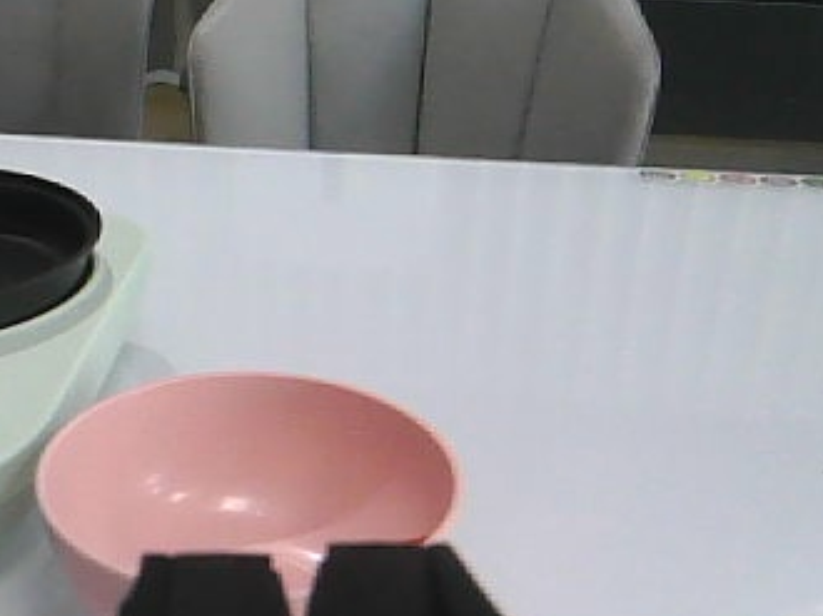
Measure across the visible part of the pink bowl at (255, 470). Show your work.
True span ≈ 12.7 cm
Opposite edges: (35, 487), (451, 508)
Apparent span = √((451 - 35)² + (508 - 487)²) = 417 px
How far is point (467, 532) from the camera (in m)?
0.464
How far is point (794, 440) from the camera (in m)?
0.535
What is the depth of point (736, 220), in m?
0.794
